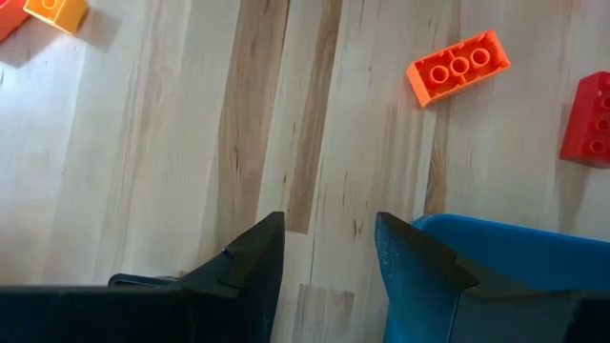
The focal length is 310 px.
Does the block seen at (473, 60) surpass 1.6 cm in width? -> yes
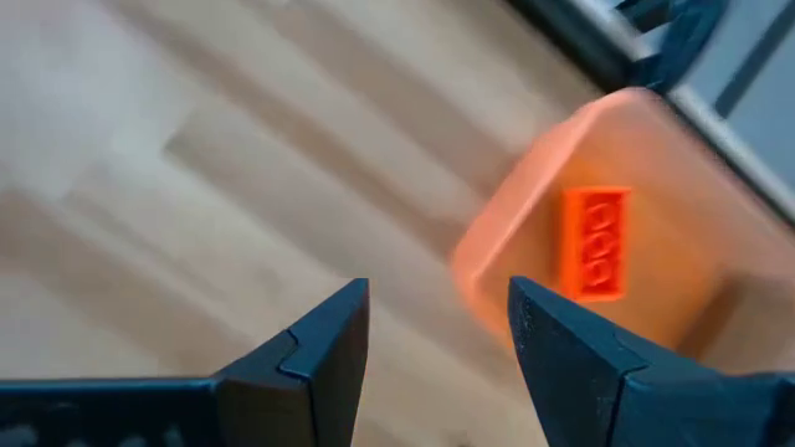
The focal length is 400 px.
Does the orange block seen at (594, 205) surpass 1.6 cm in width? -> yes
